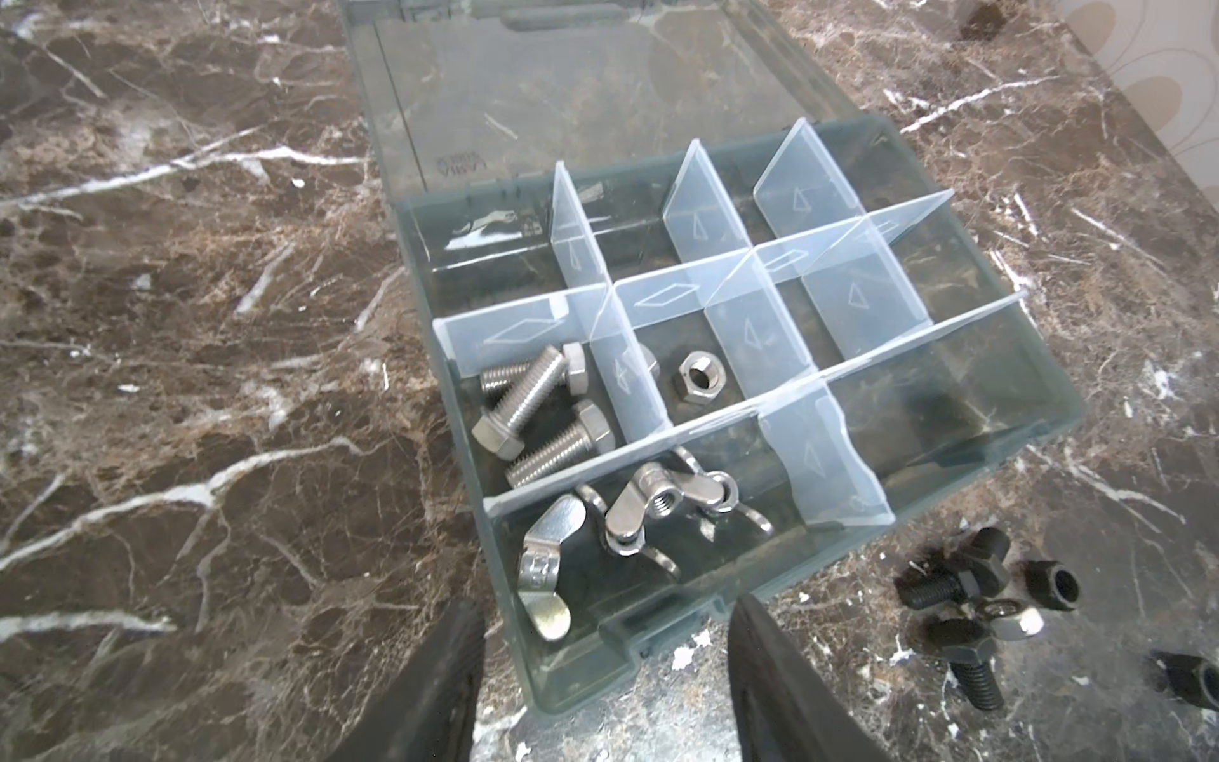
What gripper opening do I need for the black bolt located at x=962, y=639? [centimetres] It's about 2.3 centimetres across.
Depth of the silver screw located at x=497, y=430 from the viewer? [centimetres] The silver screw located at x=497, y=430 sits about 18.3 centimetres away.
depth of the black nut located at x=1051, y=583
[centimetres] It's 22.4 centimetres away.
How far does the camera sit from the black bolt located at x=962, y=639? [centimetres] I'd say 20.0 centimetres.
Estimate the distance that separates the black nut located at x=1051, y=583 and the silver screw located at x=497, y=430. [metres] Around 0.295 metres.
